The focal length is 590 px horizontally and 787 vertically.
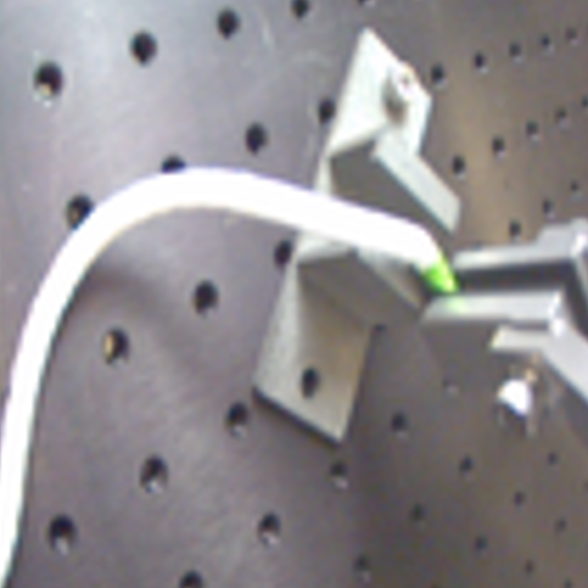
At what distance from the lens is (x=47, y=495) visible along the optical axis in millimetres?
120

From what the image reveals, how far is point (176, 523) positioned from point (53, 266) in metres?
0.05

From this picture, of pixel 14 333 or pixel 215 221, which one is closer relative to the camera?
pixel 14 333

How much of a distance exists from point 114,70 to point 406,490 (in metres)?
0.12

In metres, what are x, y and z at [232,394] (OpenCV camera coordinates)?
(-0.015, 0.019, 0.146)

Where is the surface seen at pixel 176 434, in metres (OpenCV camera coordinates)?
(-0.028, 0.025, 0.137)

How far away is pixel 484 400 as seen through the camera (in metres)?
0.20

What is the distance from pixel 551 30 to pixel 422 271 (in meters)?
0.15

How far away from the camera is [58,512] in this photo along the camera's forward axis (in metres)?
0.12

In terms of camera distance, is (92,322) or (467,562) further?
(467,562)

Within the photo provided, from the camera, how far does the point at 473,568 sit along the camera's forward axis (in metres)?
0.19

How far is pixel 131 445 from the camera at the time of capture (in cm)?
13.1

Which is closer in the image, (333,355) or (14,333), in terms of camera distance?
(14,333)

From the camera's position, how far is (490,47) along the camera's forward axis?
0.20 metres

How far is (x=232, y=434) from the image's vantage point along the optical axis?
153mm

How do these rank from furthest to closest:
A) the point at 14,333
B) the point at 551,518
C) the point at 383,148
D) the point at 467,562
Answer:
the point at 551,518 > the point at 467,562 > the point at 383,148 > the point at 14,333

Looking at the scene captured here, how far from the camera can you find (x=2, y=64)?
0.12 metres

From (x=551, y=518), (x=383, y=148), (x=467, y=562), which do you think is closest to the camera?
(x=383, y=148)

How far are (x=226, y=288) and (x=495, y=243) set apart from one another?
0.10 metres

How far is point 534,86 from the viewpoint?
8.63 inches

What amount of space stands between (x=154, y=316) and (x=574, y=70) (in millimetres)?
205

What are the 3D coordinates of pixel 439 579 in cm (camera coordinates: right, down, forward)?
(4.8, 7.2, 18.4)

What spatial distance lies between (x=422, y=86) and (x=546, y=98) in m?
0.07
